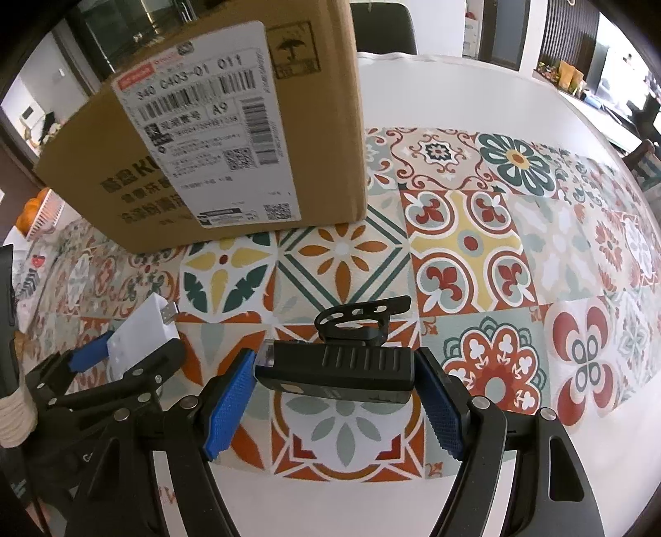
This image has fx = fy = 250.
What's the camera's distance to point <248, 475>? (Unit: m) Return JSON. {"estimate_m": 0.122}
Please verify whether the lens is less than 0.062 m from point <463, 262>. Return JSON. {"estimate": false}
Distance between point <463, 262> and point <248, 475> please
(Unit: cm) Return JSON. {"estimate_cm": 19.9}
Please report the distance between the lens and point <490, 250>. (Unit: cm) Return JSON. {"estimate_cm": 15.6}
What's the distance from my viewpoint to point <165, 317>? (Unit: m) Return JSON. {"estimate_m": 0.146}
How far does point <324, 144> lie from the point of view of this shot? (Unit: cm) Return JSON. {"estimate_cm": 11.0}
